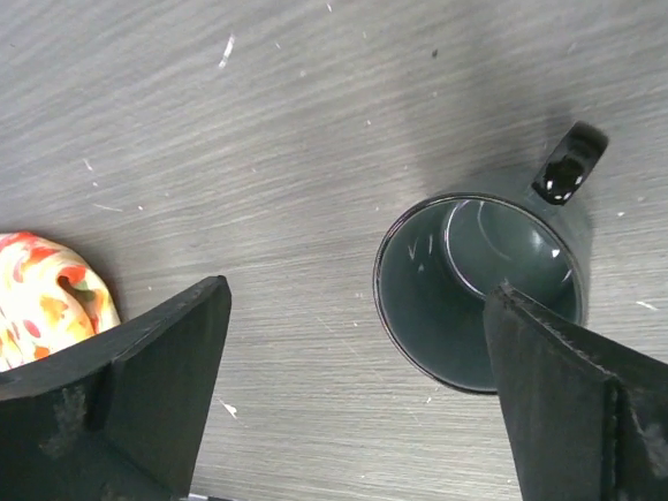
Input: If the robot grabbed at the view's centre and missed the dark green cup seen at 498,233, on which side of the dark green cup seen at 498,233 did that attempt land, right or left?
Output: left
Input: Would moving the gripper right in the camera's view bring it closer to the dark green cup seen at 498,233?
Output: yes
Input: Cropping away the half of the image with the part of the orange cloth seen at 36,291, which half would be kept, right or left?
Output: right
